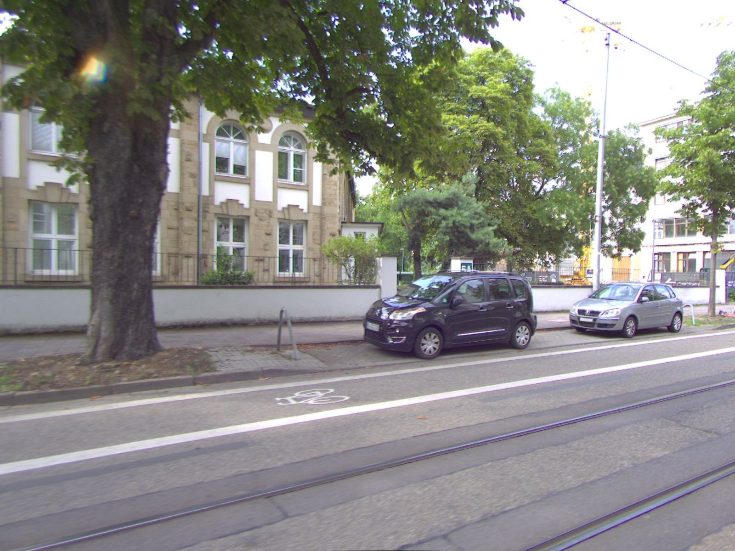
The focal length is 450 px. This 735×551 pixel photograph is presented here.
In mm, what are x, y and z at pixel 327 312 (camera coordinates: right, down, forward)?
(-1137, 1015, 13019)

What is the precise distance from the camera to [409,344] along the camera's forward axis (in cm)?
862

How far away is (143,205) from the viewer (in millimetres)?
7034

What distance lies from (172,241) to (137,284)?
10384 millimetres

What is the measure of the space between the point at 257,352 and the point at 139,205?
2.92 meters

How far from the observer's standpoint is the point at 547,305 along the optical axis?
17.4 m

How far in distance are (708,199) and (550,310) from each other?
6446 mm

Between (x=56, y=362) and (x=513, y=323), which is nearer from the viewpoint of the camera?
(x=56, y=362)

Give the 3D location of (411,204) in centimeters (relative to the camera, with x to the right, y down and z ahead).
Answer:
(217, -335, 2201)

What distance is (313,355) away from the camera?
26.7 ft

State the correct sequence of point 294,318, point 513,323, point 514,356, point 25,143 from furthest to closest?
1. point 25,143
2. point 294,318
3. point 513,323
4. point 514,356

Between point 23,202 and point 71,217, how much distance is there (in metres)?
1.28

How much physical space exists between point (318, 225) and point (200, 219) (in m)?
4.66

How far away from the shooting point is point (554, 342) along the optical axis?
10.1 metres

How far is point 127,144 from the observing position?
6809 millimetres

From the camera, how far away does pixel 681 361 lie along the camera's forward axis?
299 inches

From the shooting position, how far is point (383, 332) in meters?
8.76

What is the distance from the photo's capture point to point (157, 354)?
7.16 meters

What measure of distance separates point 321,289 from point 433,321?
15.9 feet

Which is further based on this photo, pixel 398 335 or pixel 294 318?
pixel 294 318

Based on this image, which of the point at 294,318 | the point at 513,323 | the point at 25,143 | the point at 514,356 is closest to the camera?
the point at 514,356

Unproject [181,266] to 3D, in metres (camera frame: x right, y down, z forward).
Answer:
(-6.71, -0.32, 16.81)

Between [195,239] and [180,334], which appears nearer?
[180,334]
